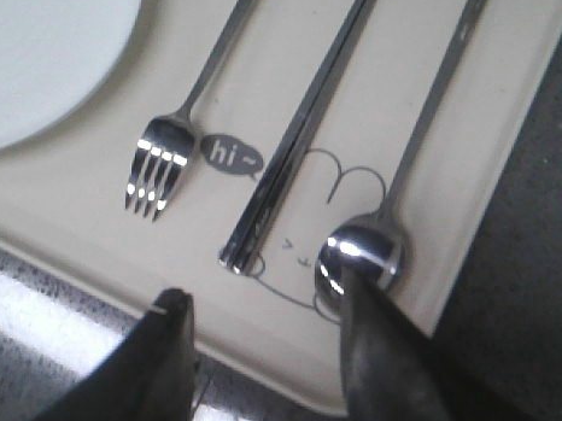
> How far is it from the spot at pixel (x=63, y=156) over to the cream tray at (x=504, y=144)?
20.4 centimeters
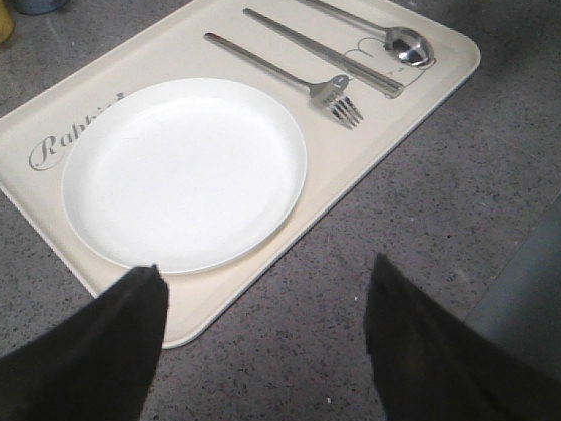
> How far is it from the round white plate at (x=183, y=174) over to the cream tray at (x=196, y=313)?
11.4 centimeters
